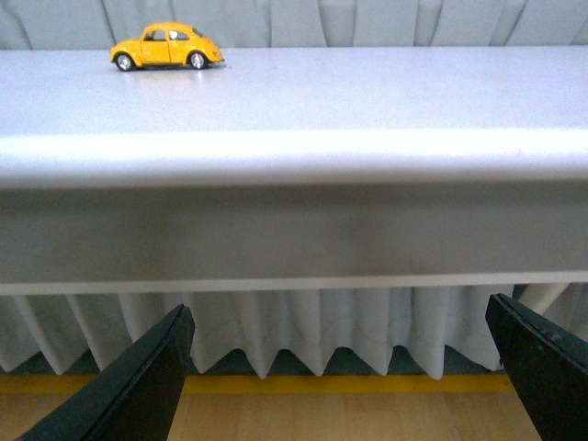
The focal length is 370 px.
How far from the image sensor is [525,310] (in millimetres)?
88

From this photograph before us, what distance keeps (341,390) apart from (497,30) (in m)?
0.766

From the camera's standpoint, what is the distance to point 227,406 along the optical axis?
2.702ft

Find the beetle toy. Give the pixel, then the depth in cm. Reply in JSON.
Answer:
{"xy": [168, 46], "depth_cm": 37.4}

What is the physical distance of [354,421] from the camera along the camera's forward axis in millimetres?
815

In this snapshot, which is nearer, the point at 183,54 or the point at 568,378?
the point at 568,378

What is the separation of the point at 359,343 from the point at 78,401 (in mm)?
857

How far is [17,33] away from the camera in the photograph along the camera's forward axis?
527 mm

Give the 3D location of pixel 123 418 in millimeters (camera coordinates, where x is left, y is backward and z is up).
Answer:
(32, -67, -36)

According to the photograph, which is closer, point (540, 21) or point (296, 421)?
point (540, 21)

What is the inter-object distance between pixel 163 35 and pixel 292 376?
0.748 metres

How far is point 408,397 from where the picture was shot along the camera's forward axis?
83.6cm

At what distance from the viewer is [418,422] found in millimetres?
809

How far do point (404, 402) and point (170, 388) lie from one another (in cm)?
87.9

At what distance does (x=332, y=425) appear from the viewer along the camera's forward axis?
2.657ft

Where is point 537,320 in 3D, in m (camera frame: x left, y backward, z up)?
(-0.056, -0.084, -0.022)

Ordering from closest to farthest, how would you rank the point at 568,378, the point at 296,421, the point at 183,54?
1. the point at 568,378
2. the point at 183,54
3. the point at 296,421

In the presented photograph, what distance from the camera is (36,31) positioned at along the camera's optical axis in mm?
535
